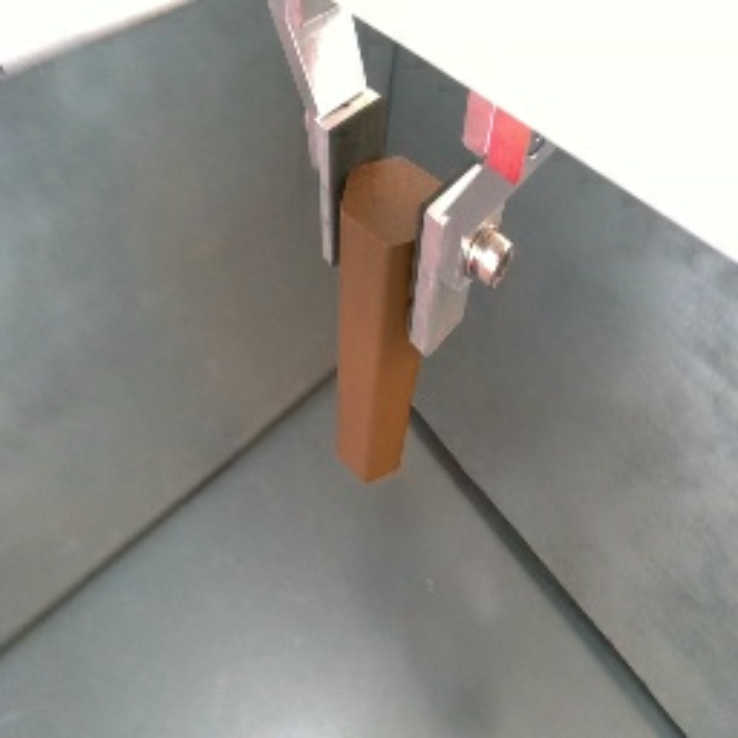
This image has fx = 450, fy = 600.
[request] How far into the scene is the spot at pixel 96,549, counting from the camera, in cm? A rough figure will do. Write numbers in words.
[reply] twenty-seven centimetres
[request] whether the spot at pixel 330,180 is farther from the viewer than the spot at pixel 655,454
[reply] no
[request] Please estimate how far the spot at pixel 439,419 lies from the spot at pixel 96,549. Answer in cm. A rough figure will do. Write numbers in words.
[reply] twenty-two centimetres
[request] What is the true 3D distance from the spot at pixel 330,180 to the spot at pixel 252,477, in cm? A rough figure will do. Write numbers in words.
[reply] twenty-one centimetres
